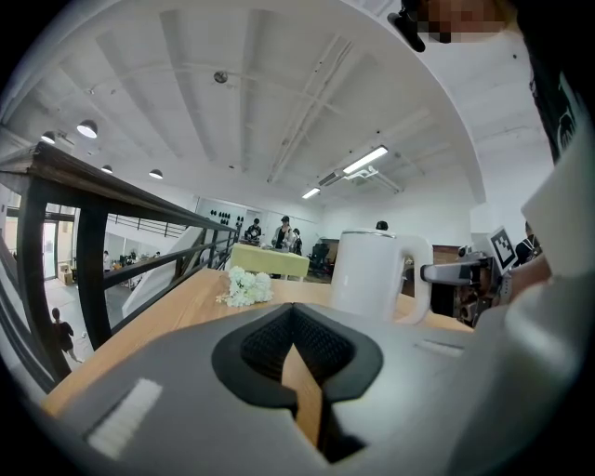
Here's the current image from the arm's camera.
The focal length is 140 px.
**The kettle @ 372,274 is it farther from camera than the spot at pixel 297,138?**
No

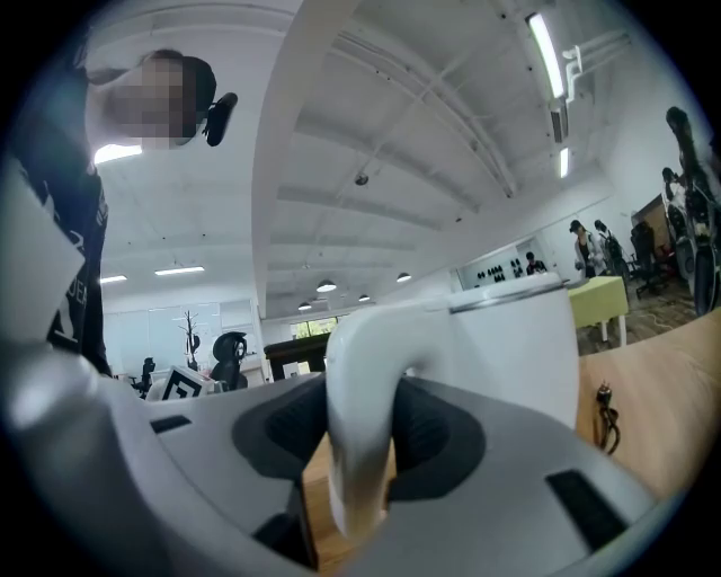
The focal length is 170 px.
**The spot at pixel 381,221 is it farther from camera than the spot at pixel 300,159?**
Yes

